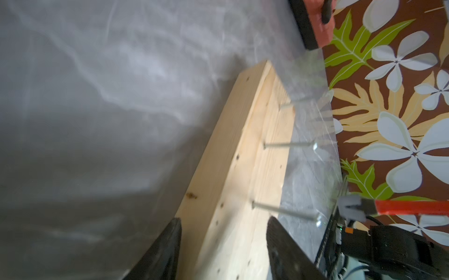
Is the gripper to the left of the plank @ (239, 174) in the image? yes
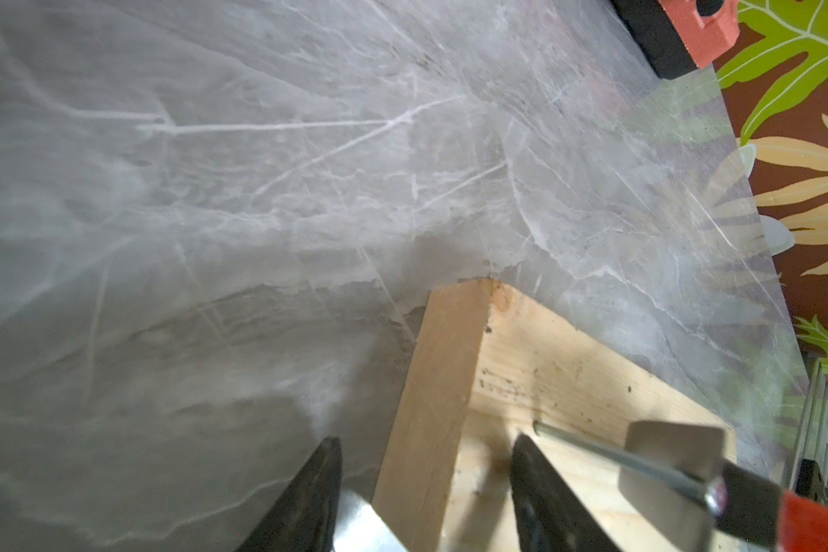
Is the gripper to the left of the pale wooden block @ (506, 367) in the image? yes
